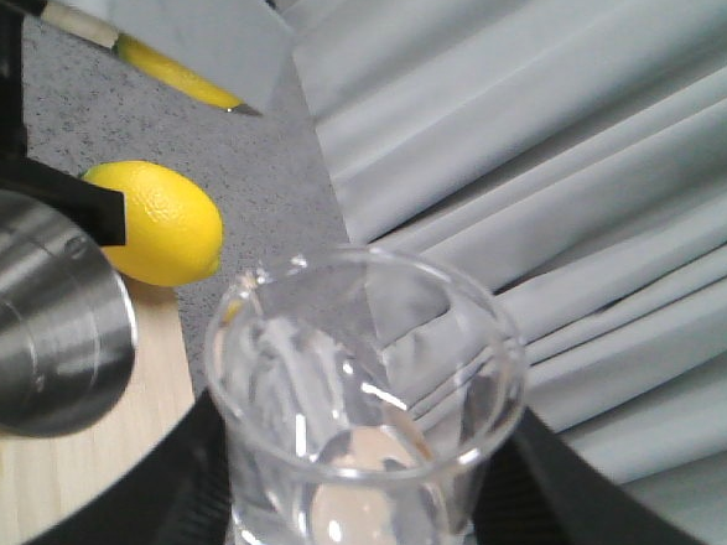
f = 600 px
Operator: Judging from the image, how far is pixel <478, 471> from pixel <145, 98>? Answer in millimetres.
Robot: ~481mm
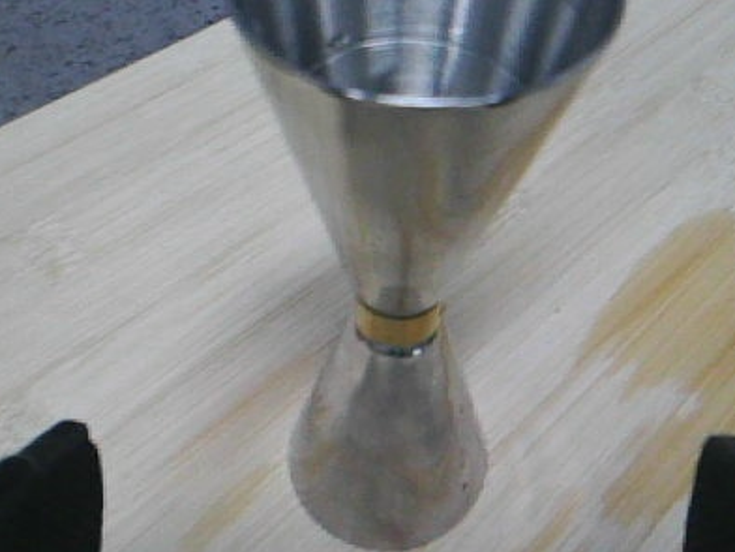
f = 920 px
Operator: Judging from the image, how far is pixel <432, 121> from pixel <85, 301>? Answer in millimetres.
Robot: ~146mm
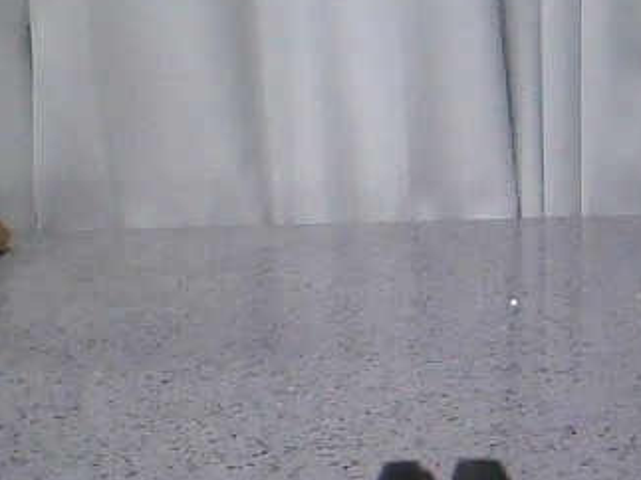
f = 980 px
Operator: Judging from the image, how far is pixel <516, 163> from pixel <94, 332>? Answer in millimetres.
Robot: ~351mm
